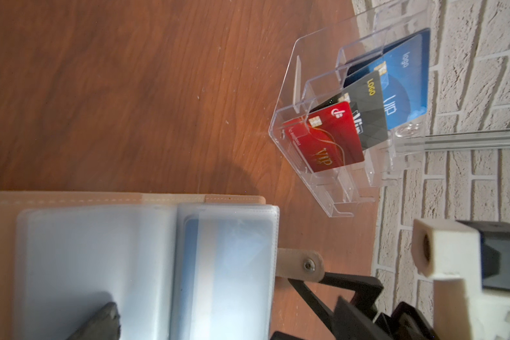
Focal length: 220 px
Input: how far do the fingers have to go forward to get to the blue VIP card located at (404, 78)
Use m.
Output: Approximately 0.131 metres.
Input: What distance is the red VIP card located at (326, 139) from the camera at in m?
Output: Approximately 0.199 metres.
Input: Which way should the end effector shift to line up with the black VIP card located at (363, 95), left or right?
Output: Right.
Input: Determine the axial distance between the fingertips and the black VIP card located at (363, 95). Use m.
Output: Approximately 0.129 metres.
